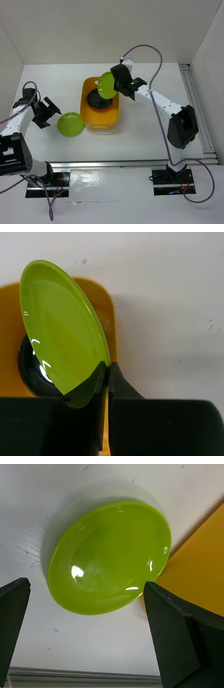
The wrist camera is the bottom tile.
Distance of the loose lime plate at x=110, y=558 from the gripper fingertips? 100 mm
